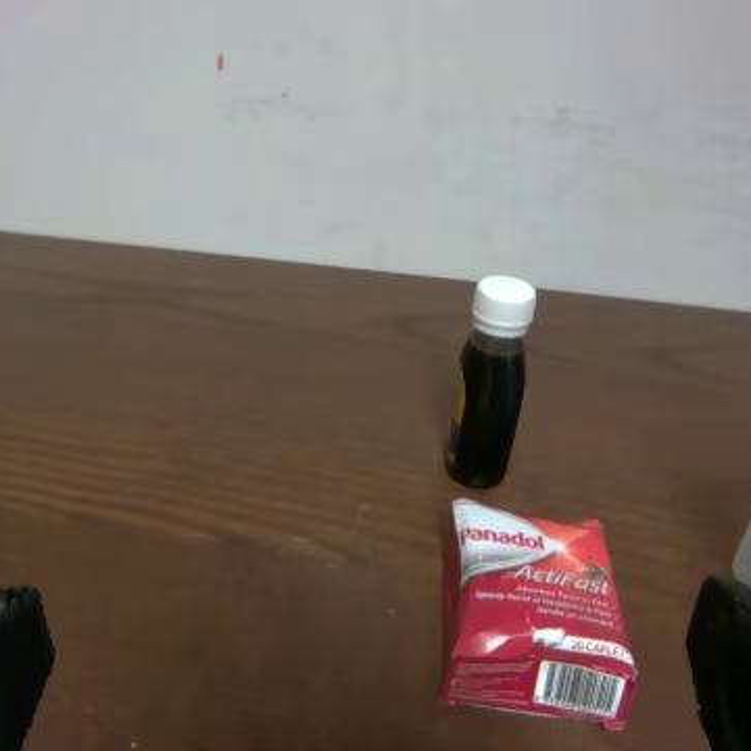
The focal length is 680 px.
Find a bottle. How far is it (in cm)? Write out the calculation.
Position in the image: (485, 418)
Edges: (462, 377), (521, 387)
Apparent size = sqrt((521 - 462)**2 + (387 - 377)**2) = 60 px
True size ~ 3.0 cm
Depth = focal length * true size / apparent size = 680 * 3.0 / 60 = 34.0 cm
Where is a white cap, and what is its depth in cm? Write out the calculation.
Position in the image: (503, 295)
Edges: (473, 300), (533, 312)
Apparent size = sqrt((533 - 473)**2 + (312 - 300)**2) = 61 px
True size ~ 2.9 cm
Depth = focal length * true size / apparent size = 680 * 2.9 / 61 = 32.3 cm
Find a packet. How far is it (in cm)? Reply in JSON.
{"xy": [541, 647], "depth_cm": 25.0}
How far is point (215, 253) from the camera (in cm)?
62.7
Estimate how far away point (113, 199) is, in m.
0.615
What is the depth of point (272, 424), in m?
0.414
